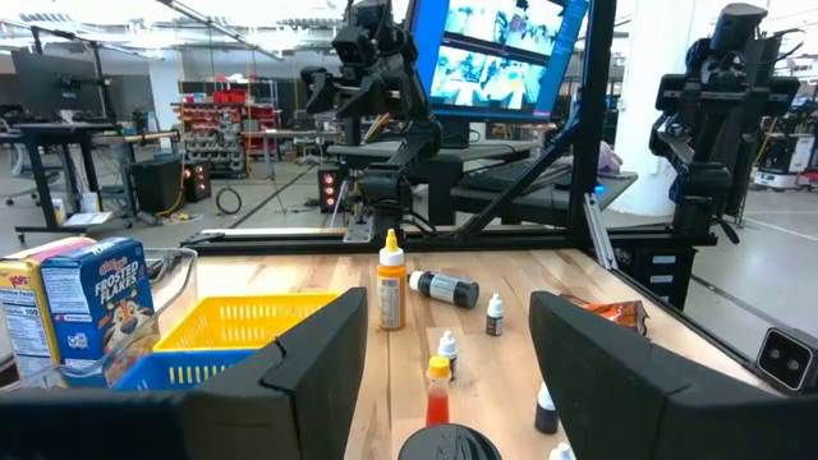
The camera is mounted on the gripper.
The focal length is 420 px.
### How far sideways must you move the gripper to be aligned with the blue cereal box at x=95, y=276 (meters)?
left by 0.217 meters

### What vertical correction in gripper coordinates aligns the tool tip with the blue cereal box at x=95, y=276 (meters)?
down by 0.062 meters

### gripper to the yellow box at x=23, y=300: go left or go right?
left

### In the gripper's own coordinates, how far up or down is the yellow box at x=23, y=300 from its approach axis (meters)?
down by 0.073 meters

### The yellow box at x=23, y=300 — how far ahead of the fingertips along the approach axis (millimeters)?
132 millimeters

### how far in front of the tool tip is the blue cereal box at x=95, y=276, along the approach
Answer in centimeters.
14.3 centimeters

